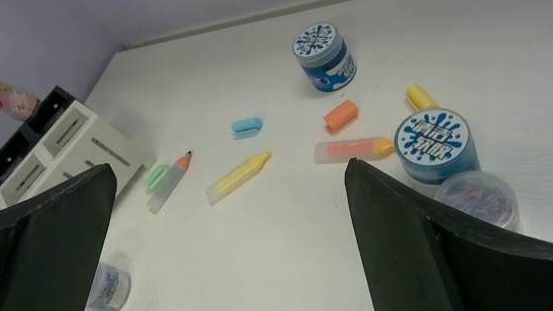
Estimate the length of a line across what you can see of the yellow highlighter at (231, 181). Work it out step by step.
Real span ≈ 10.6 cm
Edges: (207, 199), (271, 152)
Span in pixels = √((271 − 207)² + (199 − 152)²) = 79 px
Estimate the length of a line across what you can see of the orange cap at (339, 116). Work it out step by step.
Real span ≈ 4.3 cm
Edges: (326, 127), (355, 105)
Span in pixels = √((355 − 326)² + (127 − 105)²) = 36 px
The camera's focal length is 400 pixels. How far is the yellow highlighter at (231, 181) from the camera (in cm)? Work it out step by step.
Distance = focal length × real span / span in pixels = 400 × 10.6 / 79 = 53.7 cm
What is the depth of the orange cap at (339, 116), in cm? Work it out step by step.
Distance = focal length × real span / span in pixels = 400 × 4.3 / 36 = 47.8 cm
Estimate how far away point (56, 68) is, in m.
0.91
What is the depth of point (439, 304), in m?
0.08
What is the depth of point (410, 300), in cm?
9.3
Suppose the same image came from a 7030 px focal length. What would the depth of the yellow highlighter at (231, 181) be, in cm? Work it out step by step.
Distance = focal length × real span / span in pixels = 7030 × 10.6 / 79 = 943.3 cm
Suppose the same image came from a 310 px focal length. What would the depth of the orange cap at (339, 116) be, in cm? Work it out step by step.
Distance = focal length × real span / span in pixels = 310 × 4.3 / 36 = 37.0 cm
